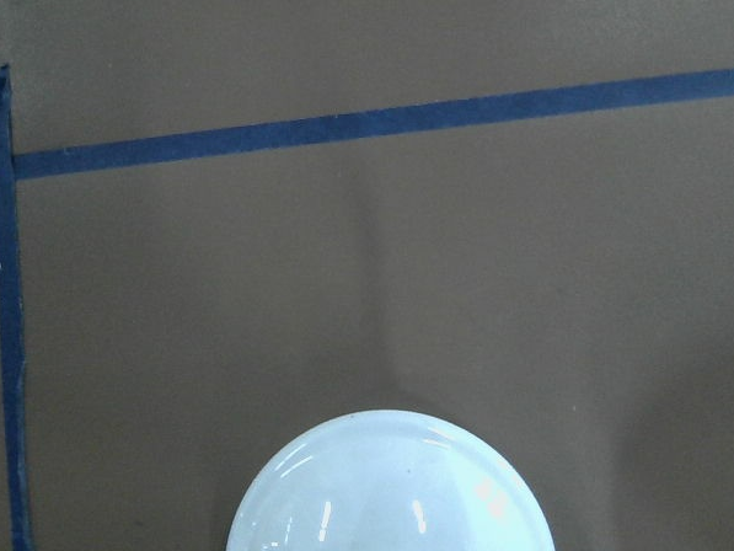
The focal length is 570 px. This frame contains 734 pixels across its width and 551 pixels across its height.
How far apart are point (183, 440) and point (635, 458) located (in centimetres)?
15.8

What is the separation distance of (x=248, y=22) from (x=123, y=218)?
86 millimetres

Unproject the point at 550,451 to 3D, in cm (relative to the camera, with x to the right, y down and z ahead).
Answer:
(6.3, 6.1, 19.7)

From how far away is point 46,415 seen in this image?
0.682 ft

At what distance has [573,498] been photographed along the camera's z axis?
7.71 inches

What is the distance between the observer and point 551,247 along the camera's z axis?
20.1 centimetres

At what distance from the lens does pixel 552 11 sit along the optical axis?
205mm

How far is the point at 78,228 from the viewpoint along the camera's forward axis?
211mm

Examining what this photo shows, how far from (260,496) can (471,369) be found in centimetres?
8.5

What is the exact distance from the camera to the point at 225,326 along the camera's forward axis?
0.675 feet

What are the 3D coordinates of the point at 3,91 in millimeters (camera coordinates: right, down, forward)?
(-139, -70, 215)

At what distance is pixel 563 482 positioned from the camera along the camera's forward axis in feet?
0.644

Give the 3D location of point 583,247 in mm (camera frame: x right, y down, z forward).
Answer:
(75, -10, 200)

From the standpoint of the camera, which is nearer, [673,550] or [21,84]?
[673,550]

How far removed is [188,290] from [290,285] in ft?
0.123

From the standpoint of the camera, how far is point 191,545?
202 mm

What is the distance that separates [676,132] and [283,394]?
0.545 ft

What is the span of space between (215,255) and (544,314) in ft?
0.390

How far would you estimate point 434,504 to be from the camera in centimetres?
18.6
